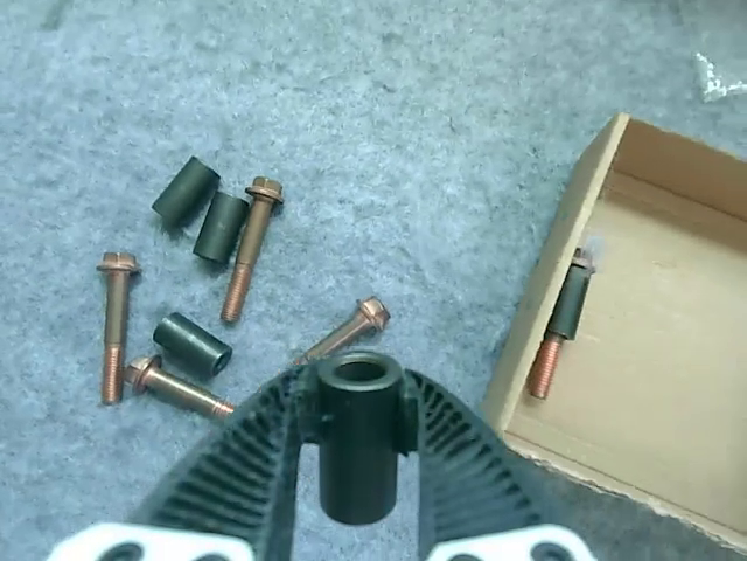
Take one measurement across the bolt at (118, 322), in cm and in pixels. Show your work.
True span ~ 7.3 cm
Opposite edges: (118, 253), (118, 401)
Span in the image = 401 - 253 = 148 px
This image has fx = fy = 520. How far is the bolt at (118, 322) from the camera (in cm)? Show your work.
Distance from the camera = focal length * true span / span in the image = 520 * 7.3 / 148 = 25.6 cm
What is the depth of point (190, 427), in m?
0.259
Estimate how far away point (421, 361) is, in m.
0.263
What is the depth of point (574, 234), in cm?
22.0
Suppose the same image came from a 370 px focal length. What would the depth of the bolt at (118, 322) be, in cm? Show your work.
Distance from the camera = focal length * true span / span in the image = 370 * 7.3 / 148 = 18.2 cm
